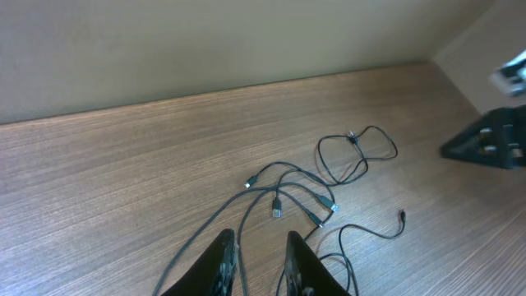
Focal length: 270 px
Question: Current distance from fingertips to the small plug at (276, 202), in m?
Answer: around 0.371 metres

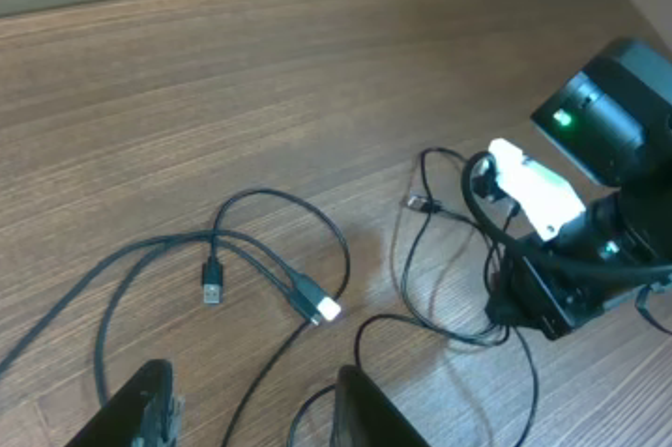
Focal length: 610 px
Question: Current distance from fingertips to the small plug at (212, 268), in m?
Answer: around 0.355 metres

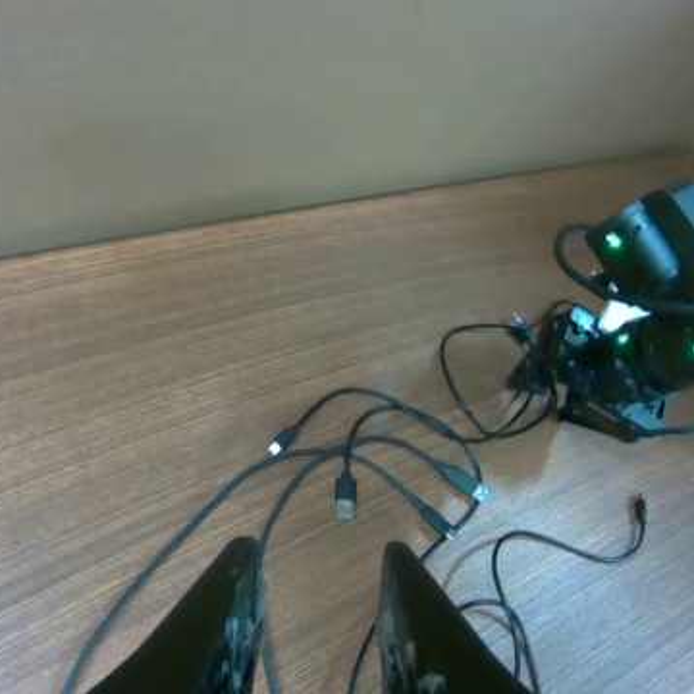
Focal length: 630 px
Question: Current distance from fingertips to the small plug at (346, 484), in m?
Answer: around 0.373 metres

